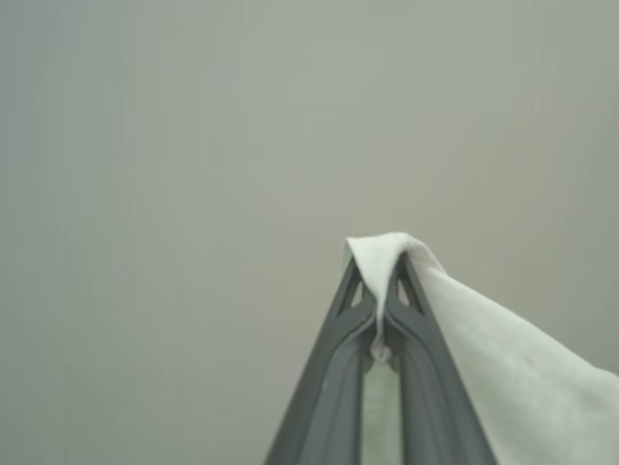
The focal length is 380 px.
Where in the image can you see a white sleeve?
(528, 385)

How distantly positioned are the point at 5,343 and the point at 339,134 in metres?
0.408

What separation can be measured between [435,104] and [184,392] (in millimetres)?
462

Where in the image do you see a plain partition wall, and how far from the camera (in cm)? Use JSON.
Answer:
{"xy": [254, 160], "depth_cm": 43.0}

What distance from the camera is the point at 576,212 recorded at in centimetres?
54.6

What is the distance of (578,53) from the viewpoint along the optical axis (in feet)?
1.666

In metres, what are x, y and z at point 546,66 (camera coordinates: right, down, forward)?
(0.336, -0.239, 0.497)

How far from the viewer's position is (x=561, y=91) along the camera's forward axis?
509mm

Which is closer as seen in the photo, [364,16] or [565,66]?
[364,16]

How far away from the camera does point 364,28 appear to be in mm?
434

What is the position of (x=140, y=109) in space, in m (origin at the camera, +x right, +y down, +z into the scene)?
(-0.165, -0.122, 0.399)

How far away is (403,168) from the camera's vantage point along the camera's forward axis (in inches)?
18.51

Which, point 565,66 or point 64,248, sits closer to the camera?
point 64,248

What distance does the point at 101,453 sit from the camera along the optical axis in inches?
17.70

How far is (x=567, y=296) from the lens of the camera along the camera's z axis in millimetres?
565

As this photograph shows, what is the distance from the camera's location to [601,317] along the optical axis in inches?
23.25

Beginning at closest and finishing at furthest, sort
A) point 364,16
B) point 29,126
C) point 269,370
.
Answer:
1. point 29,126
2. point 364,16
3. point 269,370

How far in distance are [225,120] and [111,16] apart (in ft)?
0.446

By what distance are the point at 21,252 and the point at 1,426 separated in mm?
188
